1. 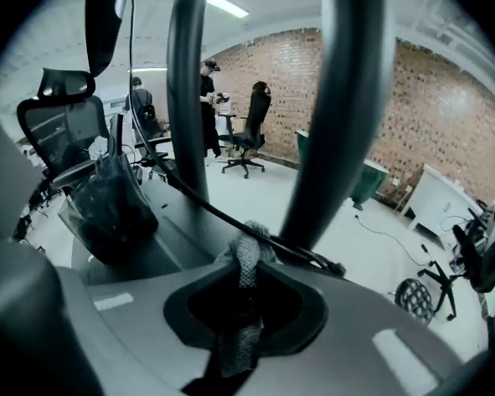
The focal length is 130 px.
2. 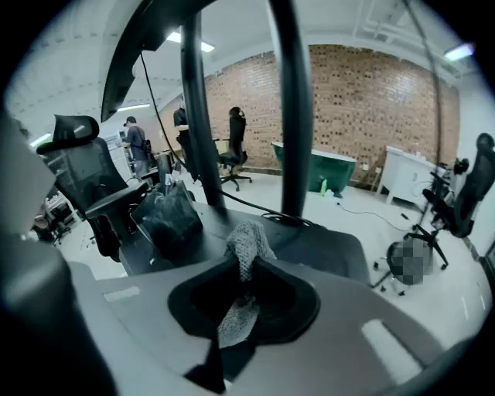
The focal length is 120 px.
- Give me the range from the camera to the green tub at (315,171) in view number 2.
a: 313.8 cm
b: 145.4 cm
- b
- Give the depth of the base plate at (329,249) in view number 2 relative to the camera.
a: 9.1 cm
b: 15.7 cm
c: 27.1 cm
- b
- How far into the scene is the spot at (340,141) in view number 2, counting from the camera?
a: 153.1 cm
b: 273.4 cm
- a
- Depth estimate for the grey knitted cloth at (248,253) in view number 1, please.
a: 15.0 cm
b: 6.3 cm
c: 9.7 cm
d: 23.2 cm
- c
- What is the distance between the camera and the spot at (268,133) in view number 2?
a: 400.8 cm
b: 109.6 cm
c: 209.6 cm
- c
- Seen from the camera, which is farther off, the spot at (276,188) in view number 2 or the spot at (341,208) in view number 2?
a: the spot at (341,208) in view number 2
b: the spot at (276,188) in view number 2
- b
